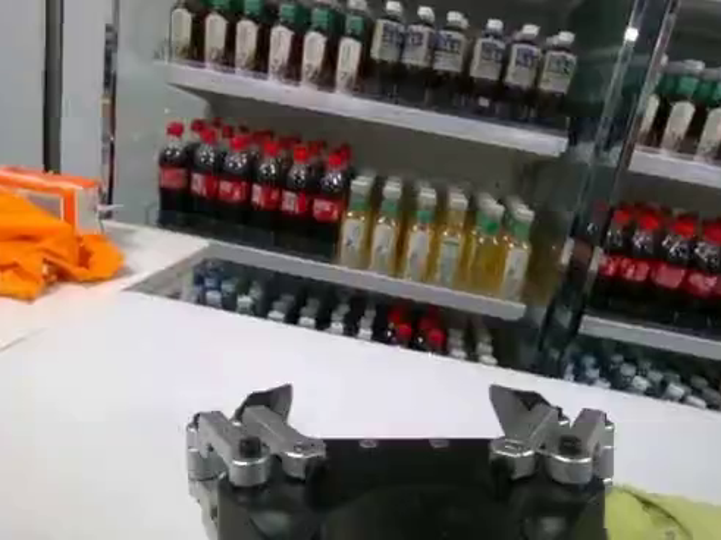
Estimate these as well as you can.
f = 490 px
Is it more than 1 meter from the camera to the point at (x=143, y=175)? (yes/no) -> Yes.
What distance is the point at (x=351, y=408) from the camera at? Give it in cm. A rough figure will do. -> It's roughly 42 centimeters from the lens.
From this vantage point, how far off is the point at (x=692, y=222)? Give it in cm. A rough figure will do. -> Looks like 109 centimeters.
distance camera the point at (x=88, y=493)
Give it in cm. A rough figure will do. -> 29 centimeters, roughly.
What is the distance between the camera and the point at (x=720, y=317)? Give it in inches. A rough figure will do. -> About 41 inches.
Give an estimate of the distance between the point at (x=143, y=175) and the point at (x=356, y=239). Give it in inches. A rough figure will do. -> Straight line: 28 inches.
